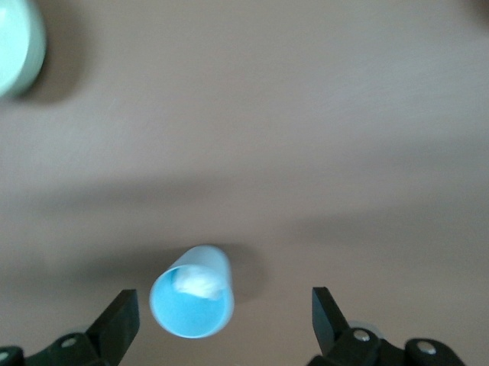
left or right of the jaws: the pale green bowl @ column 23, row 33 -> left
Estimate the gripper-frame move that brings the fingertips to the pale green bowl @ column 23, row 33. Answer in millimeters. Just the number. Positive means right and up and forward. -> -206, 192, 149
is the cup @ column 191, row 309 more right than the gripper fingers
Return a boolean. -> False
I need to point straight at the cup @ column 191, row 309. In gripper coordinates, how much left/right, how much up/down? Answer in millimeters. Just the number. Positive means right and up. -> -43, -81
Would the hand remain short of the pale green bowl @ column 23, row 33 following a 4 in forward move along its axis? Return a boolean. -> True
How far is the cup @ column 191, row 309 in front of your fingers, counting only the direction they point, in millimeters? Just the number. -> 124
